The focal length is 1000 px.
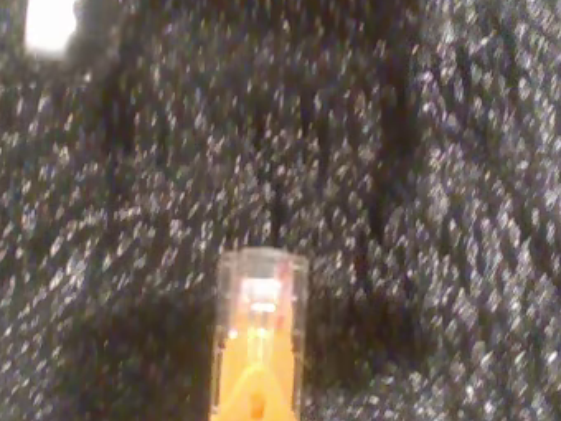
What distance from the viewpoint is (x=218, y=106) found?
1.311 feet

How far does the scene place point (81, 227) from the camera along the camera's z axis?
383 millimetres

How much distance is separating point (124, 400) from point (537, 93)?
202 mm

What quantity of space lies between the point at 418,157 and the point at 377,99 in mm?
29

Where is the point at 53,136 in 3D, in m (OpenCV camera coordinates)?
(-0.088, -0.029, 0.393)

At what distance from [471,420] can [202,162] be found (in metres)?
0.14

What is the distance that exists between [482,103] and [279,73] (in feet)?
0.27

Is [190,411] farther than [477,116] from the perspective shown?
No

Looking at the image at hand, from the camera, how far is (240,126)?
1.304 feet

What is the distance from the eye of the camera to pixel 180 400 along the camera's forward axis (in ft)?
1.20

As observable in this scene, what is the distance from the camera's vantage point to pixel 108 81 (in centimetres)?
40.0

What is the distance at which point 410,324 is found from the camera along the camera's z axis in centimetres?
38.0

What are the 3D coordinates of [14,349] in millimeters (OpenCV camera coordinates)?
(-99, 51, 368)

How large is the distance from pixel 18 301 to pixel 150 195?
6.4 centimetres

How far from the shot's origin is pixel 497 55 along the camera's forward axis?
1.349 feet

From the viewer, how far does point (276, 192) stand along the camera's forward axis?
392 millimetres

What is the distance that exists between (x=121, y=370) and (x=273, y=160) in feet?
0.33

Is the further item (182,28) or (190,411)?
(182,28)

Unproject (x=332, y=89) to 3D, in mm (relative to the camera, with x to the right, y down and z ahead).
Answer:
(21, -48, 404)

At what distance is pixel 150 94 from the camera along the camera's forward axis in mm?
400

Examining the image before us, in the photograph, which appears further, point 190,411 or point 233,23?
point 233,23
